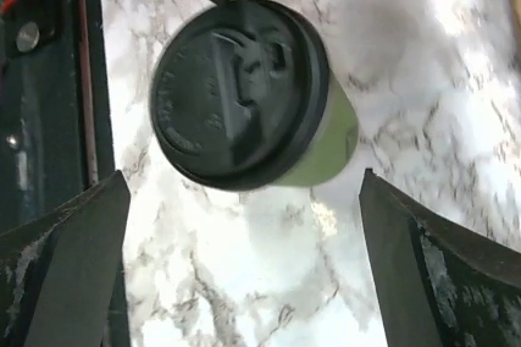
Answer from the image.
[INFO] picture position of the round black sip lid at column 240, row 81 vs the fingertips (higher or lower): higher
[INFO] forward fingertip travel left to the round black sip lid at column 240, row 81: 0.066 meters
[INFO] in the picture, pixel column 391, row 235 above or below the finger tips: below
